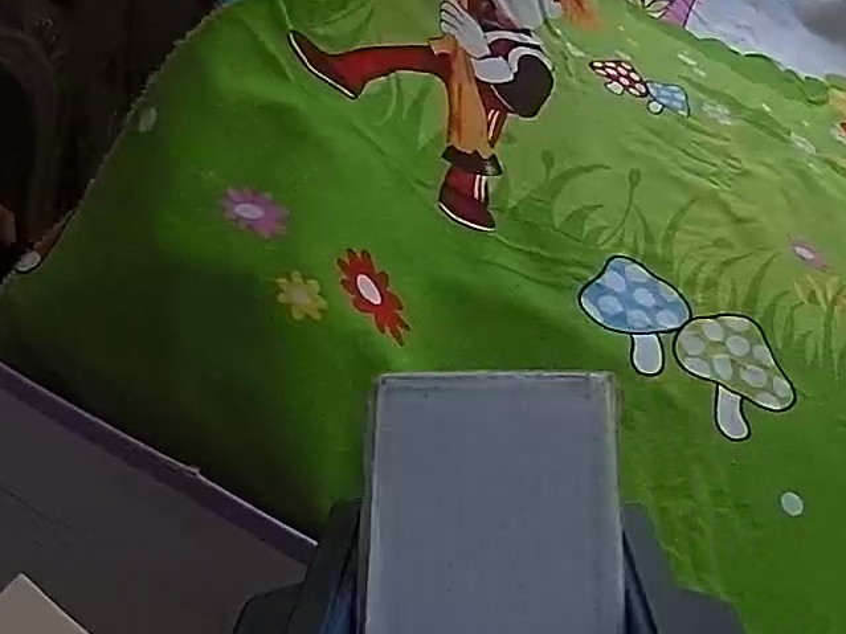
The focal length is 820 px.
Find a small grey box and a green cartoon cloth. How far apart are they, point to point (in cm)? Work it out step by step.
Small grey box: pixel (494, 508), depth ≈ 10.2 cm
Green cartoon cloth: pixel (575, 102), depth ≈ 42.5 cm
Gap in the image plane ≈ 14.4 cm
Depth gap = 42.5 − 10.2 = 32.3 cm
Straight-line distance = √(gap in the image plane² + depth gap²) = √(14.4² + 32.3²) = 35.4 cm
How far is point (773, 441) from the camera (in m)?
0.310
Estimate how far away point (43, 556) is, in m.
0.293
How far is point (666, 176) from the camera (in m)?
0.407
